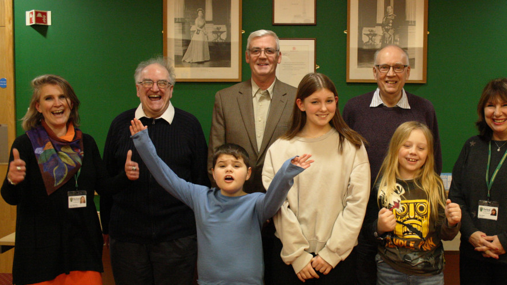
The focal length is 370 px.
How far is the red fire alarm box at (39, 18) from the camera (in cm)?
313.3
